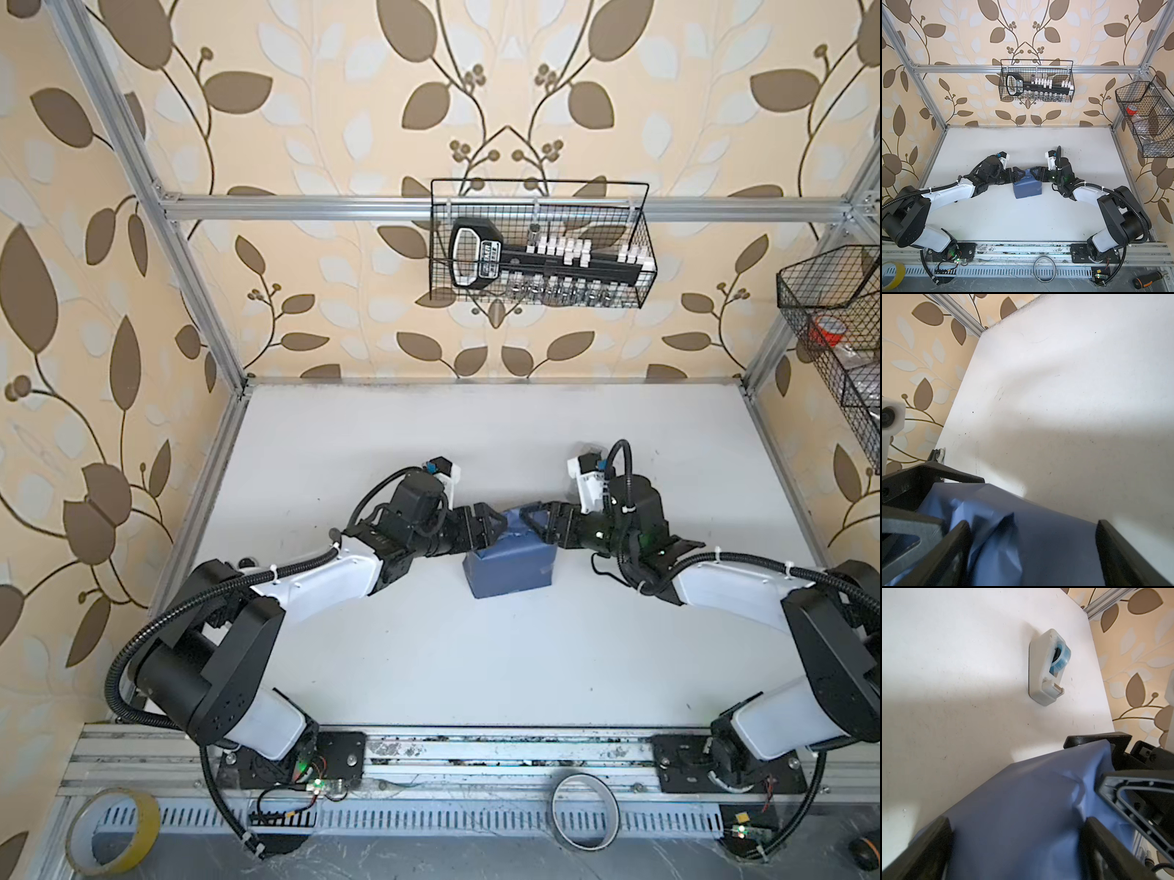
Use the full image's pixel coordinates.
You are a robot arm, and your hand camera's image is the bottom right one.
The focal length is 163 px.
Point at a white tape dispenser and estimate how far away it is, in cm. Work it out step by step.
Location: (1037, 668)
Edges: (1028, 667), (1065, 667)
Apparent size = 1065 − 1028 = 37 px
Physical size ≈ 6.4 cm
Distance from the camera = focal length × physical size / apparent size = 163 × 6.4 / 37 = 28.2 cm
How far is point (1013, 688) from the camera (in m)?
0.26
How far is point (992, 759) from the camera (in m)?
0.21
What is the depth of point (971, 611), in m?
0.23
